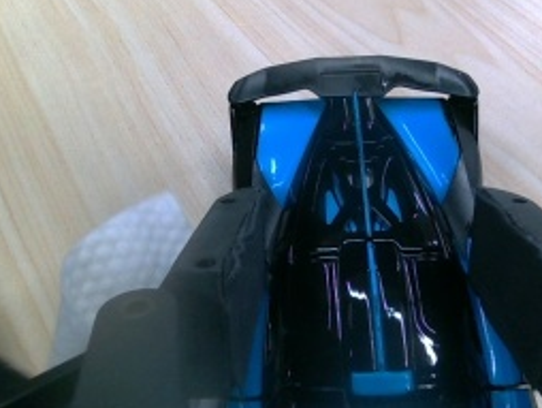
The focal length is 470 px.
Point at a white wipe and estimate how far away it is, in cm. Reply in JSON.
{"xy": [120, 261], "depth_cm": 12.4}
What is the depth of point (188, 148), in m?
0.159
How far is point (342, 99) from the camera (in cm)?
11.6
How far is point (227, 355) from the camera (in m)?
0.067
